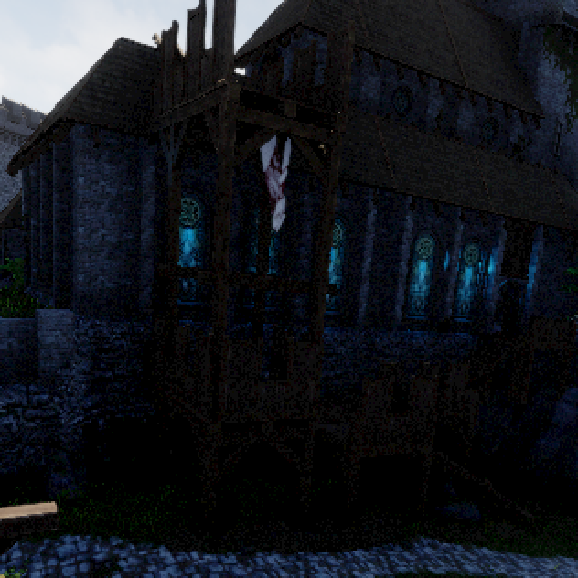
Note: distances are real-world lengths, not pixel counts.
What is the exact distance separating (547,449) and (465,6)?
24.4m

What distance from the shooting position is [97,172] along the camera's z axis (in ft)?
67.7

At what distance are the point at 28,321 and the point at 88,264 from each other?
271 cm

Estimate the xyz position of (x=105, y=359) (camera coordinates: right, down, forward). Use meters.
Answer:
(-5.93, 2.49, 20.13)

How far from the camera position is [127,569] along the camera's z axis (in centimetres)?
1318

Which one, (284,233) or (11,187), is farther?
(11,187)

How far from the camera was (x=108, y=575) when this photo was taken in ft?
42.6

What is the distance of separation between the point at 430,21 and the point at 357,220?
13059 mm

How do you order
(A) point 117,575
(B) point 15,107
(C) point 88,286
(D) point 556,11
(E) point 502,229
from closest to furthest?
(A) point 117,575 < (C) point 88,286 < (E) point 502,229 < (D) point 556,11 < (B) point 15,107

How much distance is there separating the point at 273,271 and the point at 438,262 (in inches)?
334

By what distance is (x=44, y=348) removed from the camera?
19039mm

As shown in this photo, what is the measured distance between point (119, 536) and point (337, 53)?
1361 cm

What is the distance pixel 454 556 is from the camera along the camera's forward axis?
17120 millimetres

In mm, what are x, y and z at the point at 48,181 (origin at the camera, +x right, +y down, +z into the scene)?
(-8550, -3550, 23936)

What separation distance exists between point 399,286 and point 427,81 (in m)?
10.7

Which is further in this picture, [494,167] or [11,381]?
[494,167]

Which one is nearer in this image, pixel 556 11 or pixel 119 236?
pixel 119 236

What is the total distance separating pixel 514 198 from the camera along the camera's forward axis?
29.7 meters

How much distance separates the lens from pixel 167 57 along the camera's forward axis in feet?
61.9

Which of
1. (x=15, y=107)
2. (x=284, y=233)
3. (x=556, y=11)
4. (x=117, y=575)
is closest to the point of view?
(x=117, y=575)

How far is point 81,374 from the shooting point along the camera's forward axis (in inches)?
766

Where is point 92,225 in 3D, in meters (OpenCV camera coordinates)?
(-6.16, -1.76, 20.63)

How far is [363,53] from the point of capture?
2836 cm
